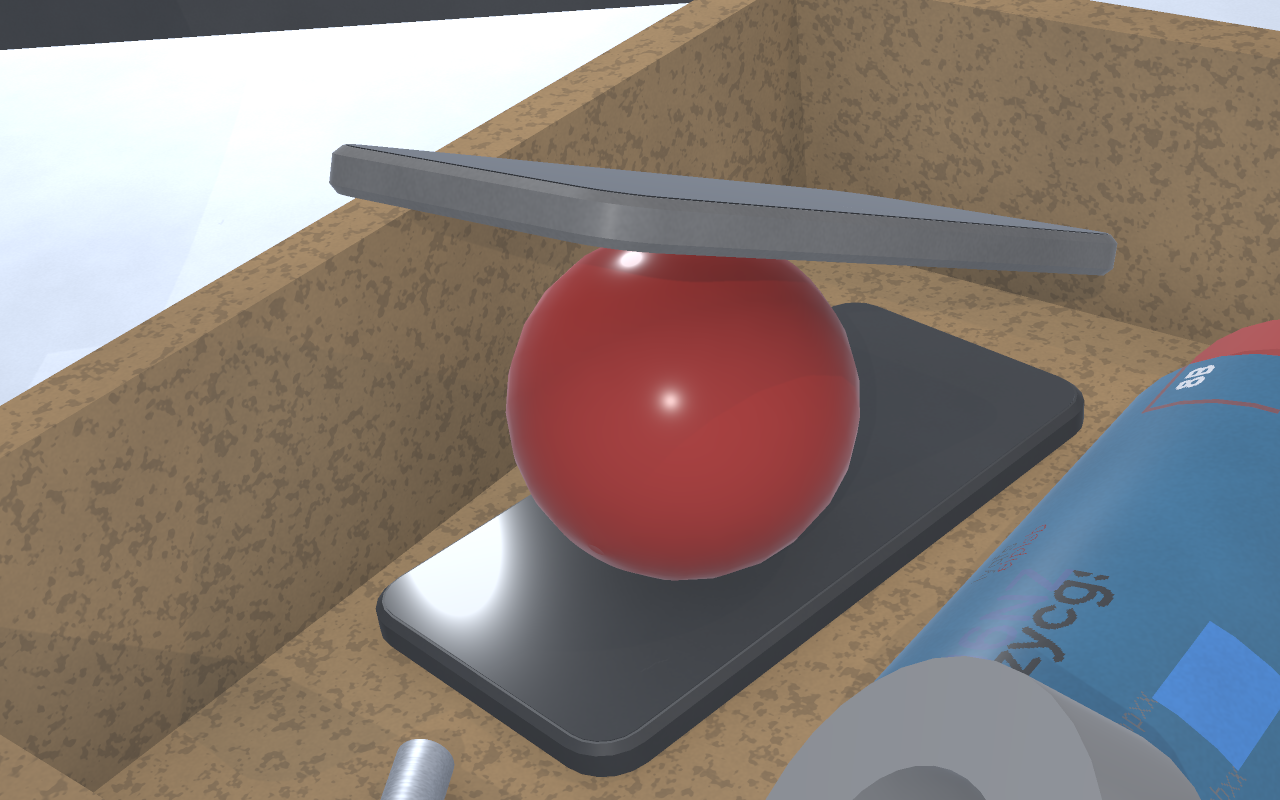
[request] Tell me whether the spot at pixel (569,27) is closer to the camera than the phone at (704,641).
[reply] No
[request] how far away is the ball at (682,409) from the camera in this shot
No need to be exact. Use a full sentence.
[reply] The distance between the camera and the ball at (682,409) comes out to 32 centimetres.
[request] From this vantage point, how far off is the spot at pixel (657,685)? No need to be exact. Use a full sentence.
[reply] The distance between the camera and the spot at pixel (657,685) comes out to 34 centimetres.
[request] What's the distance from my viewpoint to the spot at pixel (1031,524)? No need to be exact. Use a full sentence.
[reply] Judging by eye, the spot at pixel (1031,524) is 28 centimetres from the camera.
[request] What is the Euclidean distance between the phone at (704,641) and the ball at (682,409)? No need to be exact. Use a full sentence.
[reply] The phone at (704,641) and the ball at (682,409) are 5 centimetres apart.
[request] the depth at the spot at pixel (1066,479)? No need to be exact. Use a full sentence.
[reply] In this image, the depth of the spot at pixel (1066,479) is roughly 29 centimetres.
